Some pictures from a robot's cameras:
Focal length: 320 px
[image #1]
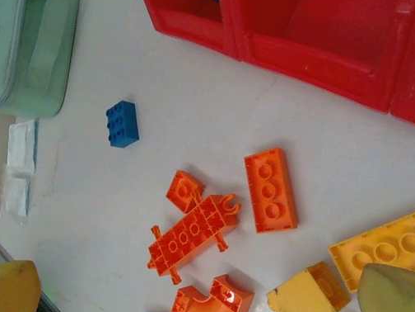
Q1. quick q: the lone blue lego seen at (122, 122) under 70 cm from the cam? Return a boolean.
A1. True

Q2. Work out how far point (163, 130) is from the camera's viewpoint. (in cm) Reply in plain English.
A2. The estimated depth of point (163, 130) from the camera is 35.9 cm.

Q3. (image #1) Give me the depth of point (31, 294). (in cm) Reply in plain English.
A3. The photo places point (31, 294) at a depth of 8.9 cm.

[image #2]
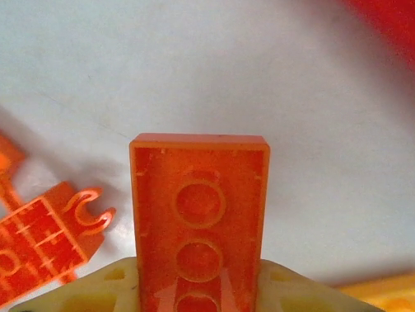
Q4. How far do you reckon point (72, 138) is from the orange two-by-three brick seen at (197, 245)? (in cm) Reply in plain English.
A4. The distance from point (72, 138) to the orange two-by-three brick seen at (197, 245) is 8.3 cm.

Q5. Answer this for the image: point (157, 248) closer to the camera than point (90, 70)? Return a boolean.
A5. True

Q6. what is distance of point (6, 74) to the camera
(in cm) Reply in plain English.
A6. Point (6, 74) is at a depth of 13.1 cm.

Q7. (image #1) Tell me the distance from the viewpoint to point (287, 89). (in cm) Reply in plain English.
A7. Seen from the camera, point (287, 89) lies at a depth of 27.1 cm.

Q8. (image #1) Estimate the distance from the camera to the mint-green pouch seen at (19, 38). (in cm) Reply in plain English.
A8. Measured from the camera, the mint-green pouch seen at (19, 38) is 44.4 cm away.

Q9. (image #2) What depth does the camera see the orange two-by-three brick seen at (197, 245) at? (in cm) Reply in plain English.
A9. The orange two-by-three brick seen at (197, 245) lies at roughly 8.1 cm from the camera.

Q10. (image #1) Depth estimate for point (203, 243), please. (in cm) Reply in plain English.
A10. Along the camera's viewing axis, point (203, 243) is 28.0 cm out.

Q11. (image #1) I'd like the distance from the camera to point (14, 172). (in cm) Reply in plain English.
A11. Measured from the camera, point (14, 172) is 59.1 cm away.

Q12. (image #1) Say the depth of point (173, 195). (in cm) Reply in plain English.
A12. From the look of it, point (173, 195) is 32.7 cm from the camera.

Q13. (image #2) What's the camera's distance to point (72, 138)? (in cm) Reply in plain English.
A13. The distance between the lens and point (72, 138) is 13.5 cm.

